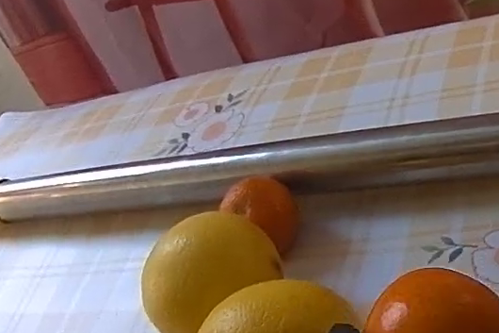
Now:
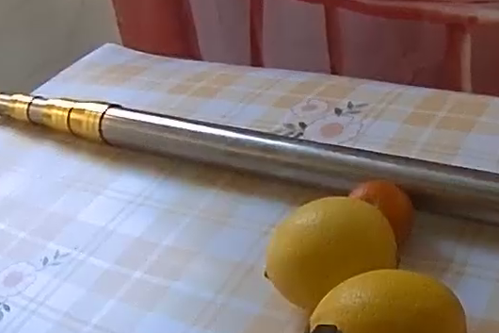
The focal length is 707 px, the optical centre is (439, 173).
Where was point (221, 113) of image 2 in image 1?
[108, 150]
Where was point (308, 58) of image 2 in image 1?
[216, 56]
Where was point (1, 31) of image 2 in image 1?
out of view
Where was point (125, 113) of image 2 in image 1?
[13, 185]
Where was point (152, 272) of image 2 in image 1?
out of view
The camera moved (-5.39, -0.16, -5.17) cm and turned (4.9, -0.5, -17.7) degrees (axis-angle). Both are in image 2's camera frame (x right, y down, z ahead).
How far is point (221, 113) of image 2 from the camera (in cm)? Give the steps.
In image 1: (108, 150)
Lens distortion: too large to triangulate
Depth by eye: about 50.9 cm
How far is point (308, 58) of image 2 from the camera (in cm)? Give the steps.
In image 1: (216, 56)
Lens distortion: too large to triangulate
Depth by eye: about 93.5 cm
